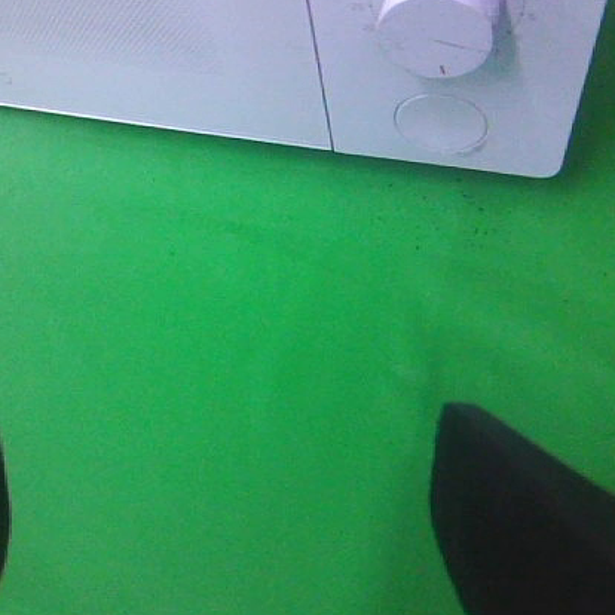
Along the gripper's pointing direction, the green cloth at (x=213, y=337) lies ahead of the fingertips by 7.7 inches.
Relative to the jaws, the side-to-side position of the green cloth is 0.3 inches right.
